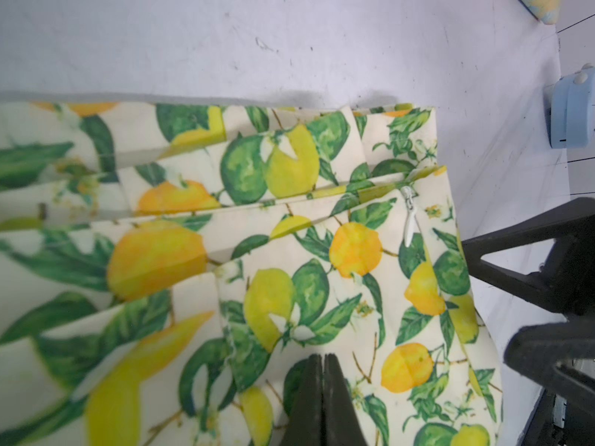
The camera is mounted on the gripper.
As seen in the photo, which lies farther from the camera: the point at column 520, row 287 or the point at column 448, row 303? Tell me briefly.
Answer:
Probably the point at column 520, row 287.
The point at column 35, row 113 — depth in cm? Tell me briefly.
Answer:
Close to 6.7 centimetres.
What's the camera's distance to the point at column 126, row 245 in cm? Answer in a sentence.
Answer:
The depth is 7.0 centimetres.
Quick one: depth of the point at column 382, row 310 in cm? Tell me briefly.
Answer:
Depth: 11.0 centimetres.
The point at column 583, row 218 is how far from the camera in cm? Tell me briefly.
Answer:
12.5 centimetres, roughly.
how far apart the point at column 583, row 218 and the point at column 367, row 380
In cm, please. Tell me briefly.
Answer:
Estimated: 14.3 centimetres.
